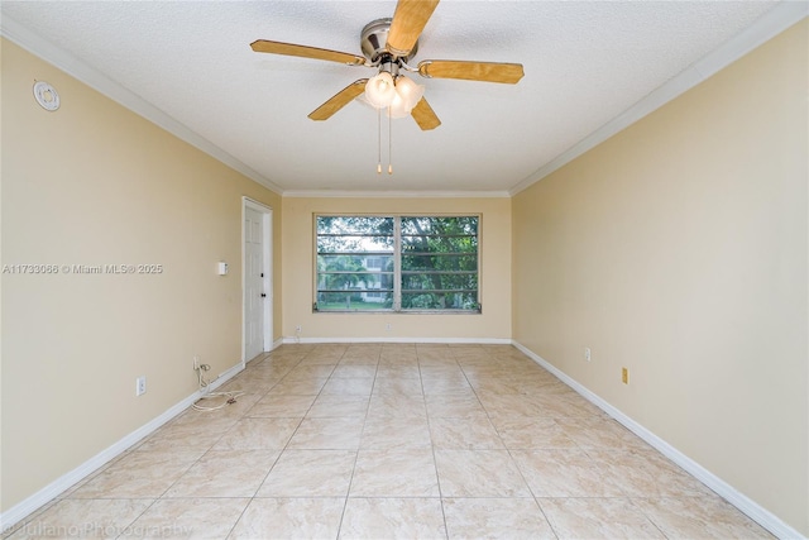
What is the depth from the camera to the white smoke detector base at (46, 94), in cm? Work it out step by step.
Edges: (34, 83), (59, 108)
Actual size across the view ≈ 18.3 cm
Size in pixels = √((59 - 34)² + (108 - 83)²) = 35 px
Focal length ≈ 350 px
Depth = focal length · actual size / size in pixels = 350 · 18.3 / 35 = 183.0 cm
